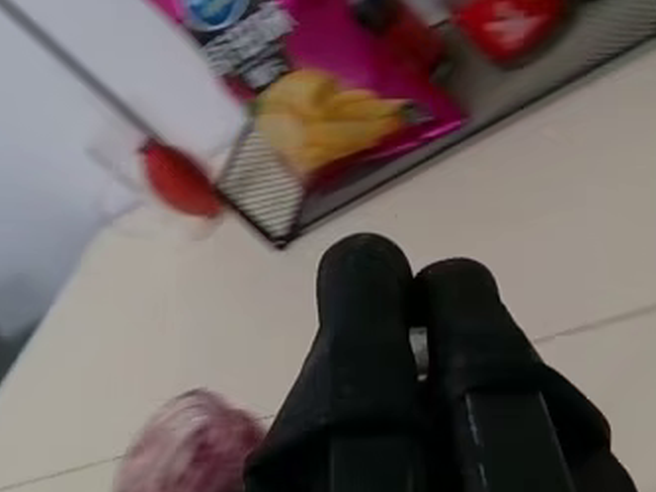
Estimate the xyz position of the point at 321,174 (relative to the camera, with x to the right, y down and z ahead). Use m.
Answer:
(-0.005, -0.049, 0.532)

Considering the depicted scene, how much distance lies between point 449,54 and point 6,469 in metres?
0.51

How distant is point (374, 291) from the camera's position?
8.9 cm

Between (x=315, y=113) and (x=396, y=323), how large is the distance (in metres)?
0.41

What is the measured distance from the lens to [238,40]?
1.546 ft

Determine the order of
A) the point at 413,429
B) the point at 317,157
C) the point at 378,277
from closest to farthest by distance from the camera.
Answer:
the point at 413,429 → the point at 378,277 → the point at 317,157

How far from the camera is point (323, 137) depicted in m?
0.49

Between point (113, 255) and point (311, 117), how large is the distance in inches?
18.72

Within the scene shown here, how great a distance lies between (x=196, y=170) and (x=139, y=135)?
5.7 centimetres

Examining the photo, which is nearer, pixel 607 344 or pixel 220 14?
pixel 607 344

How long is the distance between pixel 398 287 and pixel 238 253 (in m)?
0.53

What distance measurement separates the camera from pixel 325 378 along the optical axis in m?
0.07

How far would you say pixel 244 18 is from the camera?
0.46m

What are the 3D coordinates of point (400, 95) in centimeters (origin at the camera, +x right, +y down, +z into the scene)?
(4.3, -9.1, 46.9)

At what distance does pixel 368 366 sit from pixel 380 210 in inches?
16.29

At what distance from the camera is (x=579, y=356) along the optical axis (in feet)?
0.95

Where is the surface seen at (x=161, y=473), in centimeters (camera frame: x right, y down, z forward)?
(-6.0, 8.2, 27.9)

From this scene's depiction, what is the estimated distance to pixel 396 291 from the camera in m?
0.09

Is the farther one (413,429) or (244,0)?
(244,0)

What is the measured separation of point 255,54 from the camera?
1.544 feet

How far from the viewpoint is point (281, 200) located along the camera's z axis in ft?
2.04

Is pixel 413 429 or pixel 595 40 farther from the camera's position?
pixel 595 40

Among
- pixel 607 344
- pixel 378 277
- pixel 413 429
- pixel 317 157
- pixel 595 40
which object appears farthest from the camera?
pixel 317 157
